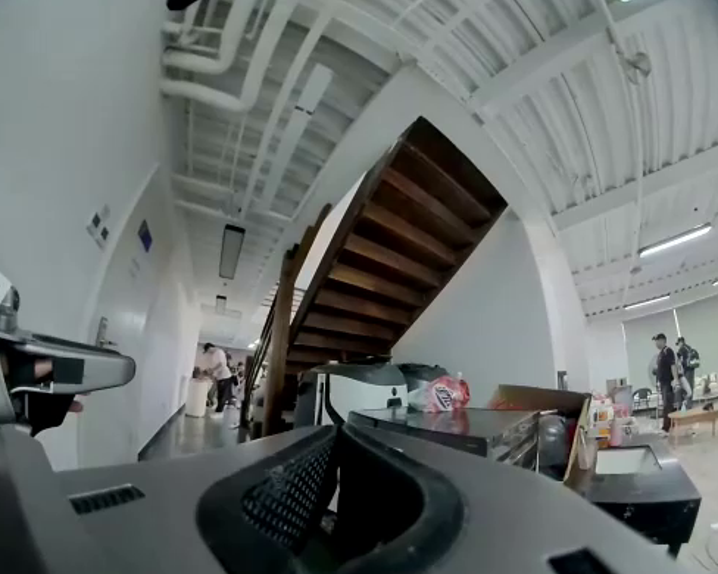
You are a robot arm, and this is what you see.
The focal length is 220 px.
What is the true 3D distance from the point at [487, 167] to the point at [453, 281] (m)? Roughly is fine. 1.19 m
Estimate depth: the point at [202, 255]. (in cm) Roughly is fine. 301 cm
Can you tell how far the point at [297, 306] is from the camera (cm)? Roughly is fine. 236 cm
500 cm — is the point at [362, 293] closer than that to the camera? Yes
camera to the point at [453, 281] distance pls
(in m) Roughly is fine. 2.33 m
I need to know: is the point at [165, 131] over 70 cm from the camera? Yes
